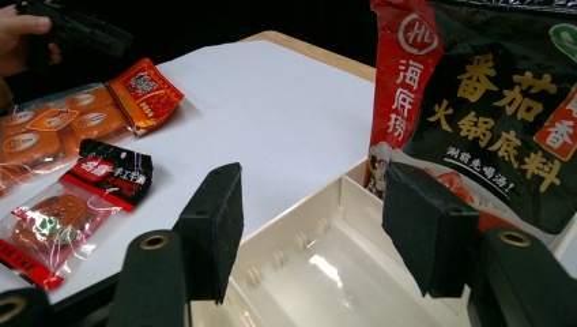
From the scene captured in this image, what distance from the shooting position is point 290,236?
24.7 centimetres

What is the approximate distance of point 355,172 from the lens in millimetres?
269

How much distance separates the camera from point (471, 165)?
174 mm

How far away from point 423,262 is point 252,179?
0.269 m

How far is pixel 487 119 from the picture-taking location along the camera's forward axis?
16.0 cm

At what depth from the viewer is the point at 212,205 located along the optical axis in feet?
0.246

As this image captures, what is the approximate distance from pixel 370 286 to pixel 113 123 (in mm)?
377

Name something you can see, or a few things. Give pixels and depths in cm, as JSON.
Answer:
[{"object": "orange packet", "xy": [60, 220], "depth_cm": 28.2}]

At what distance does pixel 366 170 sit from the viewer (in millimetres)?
273

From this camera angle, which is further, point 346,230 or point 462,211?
point 346,230

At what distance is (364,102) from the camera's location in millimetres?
433

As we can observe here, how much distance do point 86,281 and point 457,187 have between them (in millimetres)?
305

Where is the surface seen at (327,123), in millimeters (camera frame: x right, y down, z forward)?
(53, -54, 402)

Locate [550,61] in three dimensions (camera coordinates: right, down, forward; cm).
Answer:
(11.2, -4.3, 12.5)

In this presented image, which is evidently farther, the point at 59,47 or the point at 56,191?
the point at 59,47

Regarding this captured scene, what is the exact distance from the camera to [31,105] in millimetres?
449

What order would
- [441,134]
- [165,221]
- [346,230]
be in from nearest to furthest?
[441,134] → [346,230] → [165,221]

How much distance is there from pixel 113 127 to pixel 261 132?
200 millimetres
